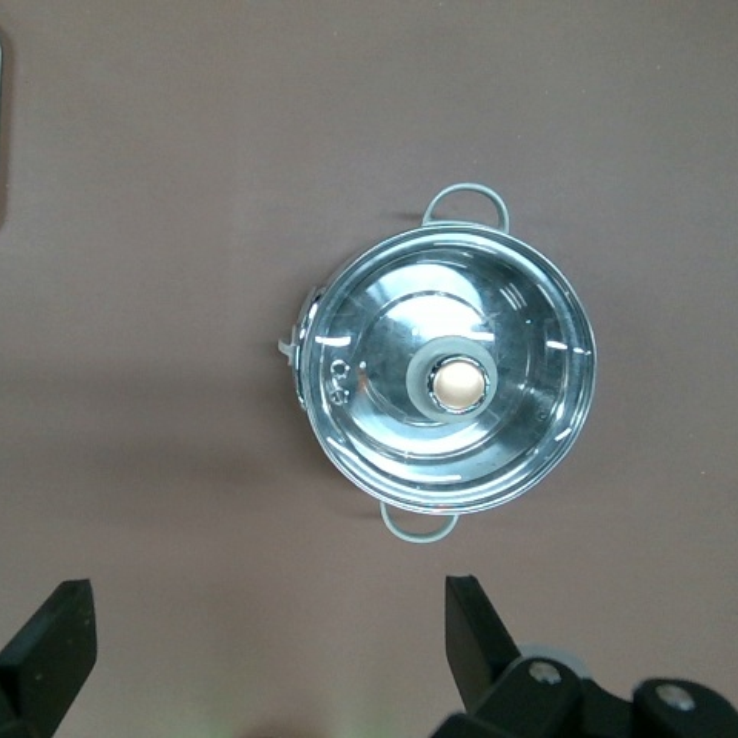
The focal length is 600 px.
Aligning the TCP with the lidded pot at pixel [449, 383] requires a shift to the right.
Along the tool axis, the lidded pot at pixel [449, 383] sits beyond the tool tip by 0.27 m.
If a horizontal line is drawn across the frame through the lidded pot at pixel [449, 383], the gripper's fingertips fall below it.
